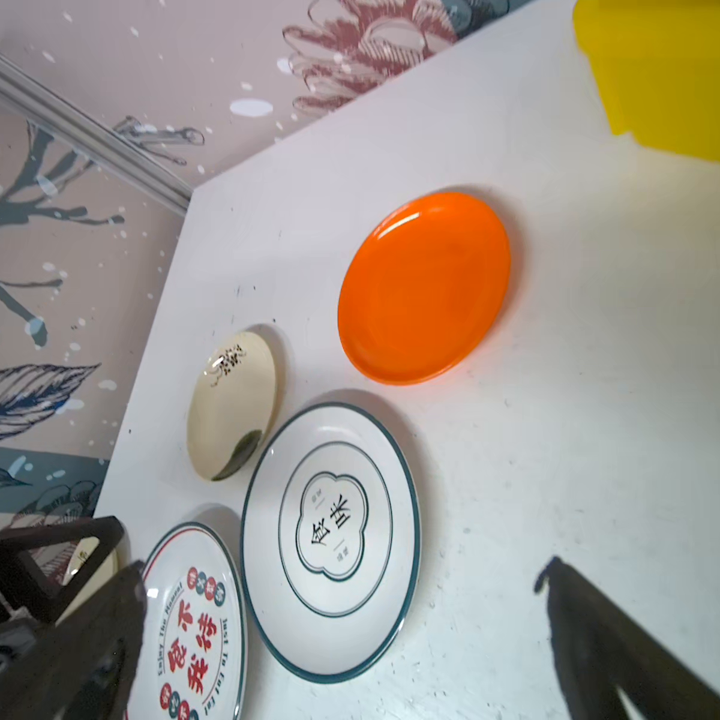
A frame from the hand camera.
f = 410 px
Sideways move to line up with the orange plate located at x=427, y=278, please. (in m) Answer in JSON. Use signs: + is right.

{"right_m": 0.064}

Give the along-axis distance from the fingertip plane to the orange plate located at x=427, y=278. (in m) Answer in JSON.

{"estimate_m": 0.260}

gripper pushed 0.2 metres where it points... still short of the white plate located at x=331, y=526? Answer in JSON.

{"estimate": false}

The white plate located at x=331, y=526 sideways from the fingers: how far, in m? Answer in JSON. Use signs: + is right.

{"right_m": -0.013}

